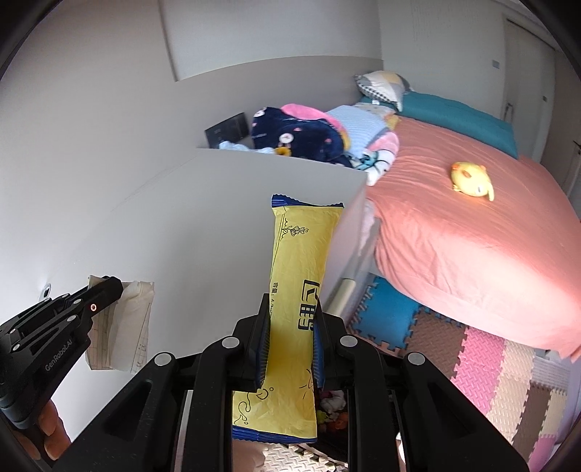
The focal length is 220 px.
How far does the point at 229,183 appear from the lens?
389mm

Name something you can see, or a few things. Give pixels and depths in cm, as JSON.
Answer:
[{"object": "paper scrap", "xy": [127, 326], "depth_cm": 12.9}, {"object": "yellow wrapper", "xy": [301, 261], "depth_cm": 11.9}, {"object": "bed", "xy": [453, 232], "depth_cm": 60.4}]

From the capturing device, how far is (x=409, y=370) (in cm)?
5.7

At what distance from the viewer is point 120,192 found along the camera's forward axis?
1.402 ft

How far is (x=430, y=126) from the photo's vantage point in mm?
1245

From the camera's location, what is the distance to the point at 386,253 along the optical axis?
2.607ft

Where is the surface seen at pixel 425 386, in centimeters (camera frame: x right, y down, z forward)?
(4.1, 4.3, 4.8)

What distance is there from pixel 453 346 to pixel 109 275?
119.4cm

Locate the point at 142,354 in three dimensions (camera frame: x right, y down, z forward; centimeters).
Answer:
(-10.9, 8.1, 12.3)

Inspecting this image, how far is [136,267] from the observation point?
27.5 centimetres

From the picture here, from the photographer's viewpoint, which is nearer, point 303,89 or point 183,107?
point 183,107

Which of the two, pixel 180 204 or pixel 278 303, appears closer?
pixel 278 303

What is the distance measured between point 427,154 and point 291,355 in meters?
1.23

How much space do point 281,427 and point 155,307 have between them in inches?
8.55

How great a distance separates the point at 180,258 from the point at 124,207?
0.972ft

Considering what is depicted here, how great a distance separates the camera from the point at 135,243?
1.035ft

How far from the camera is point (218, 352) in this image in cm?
7.0

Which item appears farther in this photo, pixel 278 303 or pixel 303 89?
pixel 303 89
